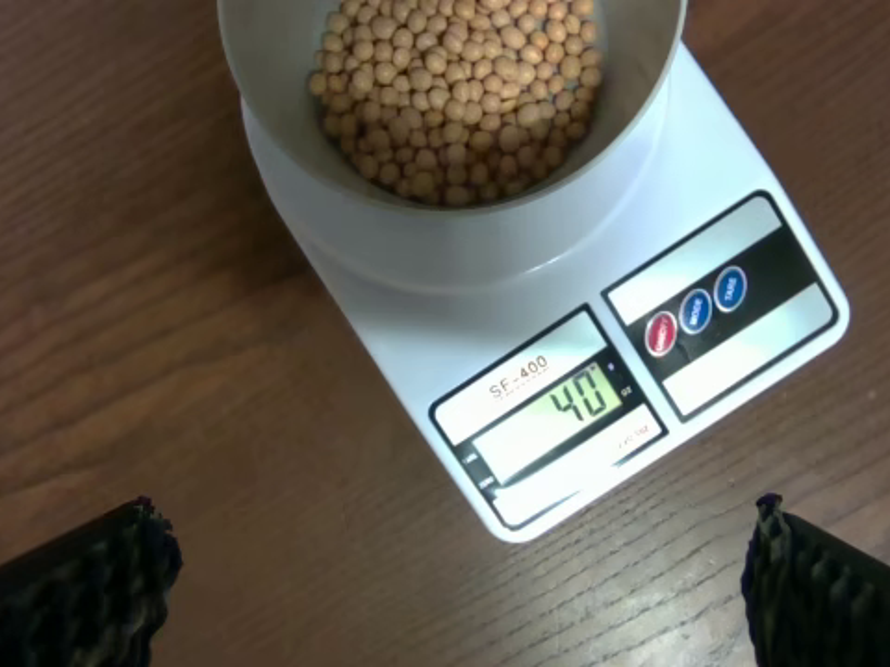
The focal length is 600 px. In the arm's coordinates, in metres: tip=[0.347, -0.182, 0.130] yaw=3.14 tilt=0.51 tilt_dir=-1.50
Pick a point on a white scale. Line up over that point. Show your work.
White scale: pixel (564, 367)
Going straight down, the gripper lands at: (475, 448)
Gap right in the image ≈ 0.031 m
Gap up in the image ≈ 0.028 m
Image right, in the arm's axes = (cos(yaw), sin(yaw)) = (cos(3.14), sin(3.14)) = (-1.000, 0.002)
Image up, in the arm's axes = (-sin(yaw), cos(yaw)) = (-0.002, -1.000)
Move = gap right · image right + gap up · image up = 0.031 · (-1.000, 0.002) + 0.028 · (-0.002, -1.000) = (-0.031, -0.028) m
New position = tip + move = (0.347, -0.182) + (-0.031, -0.028) = (0.316, -0.210) m
Length of the move = √((-0.031)² + (-0.028)²) = 0.042 m
Already lined up (within 0.02 m)? 0.042 ≥ 0.02, so no
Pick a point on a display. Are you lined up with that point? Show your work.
Display: pixel (581, 399)
Going straight down, the gripper lands at: (475, 448)
Gap right in the image ≈ 0.037 m
Gap up in the image ≈ 0.017 m
Image right, in the arm's axes = (cos(yaw), sin(yaw)) = (cos(3.14), sin(3.14)) = (-1.000, 0.002)
Image up, in the arm's axes = (-sin(yaw), cos(yaw)) = (-0.002, -1.000)
Move = gap right · image right + gap up · image up = 0.037 · (-1.000, 0.002) + 0.017 · (-0.002, -1.000) = (-0.037, -0.017) m
New position = tip + move = (0.347, -0.182) + (-0.037, -0.017) = (0.310, -0.199) m
Length of the move = √((-0.037)² + (-0.017)²) = 0.041 m
Lined up (within 0.02 m)? 0.041 ≥ 0.02, so no
